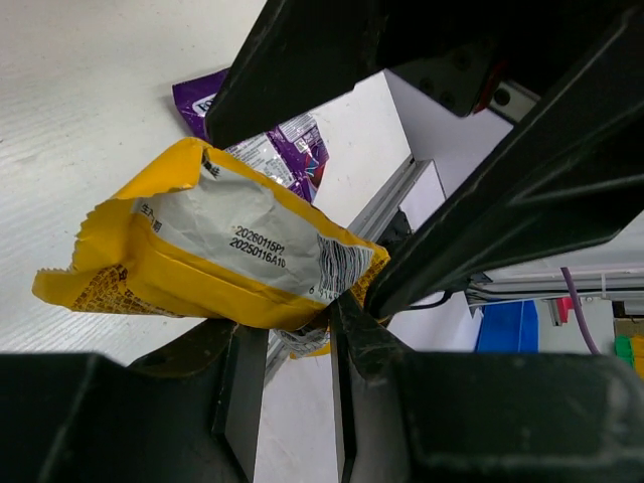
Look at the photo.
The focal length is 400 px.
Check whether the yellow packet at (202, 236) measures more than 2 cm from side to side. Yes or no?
Yes
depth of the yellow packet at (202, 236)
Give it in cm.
8.7 cm
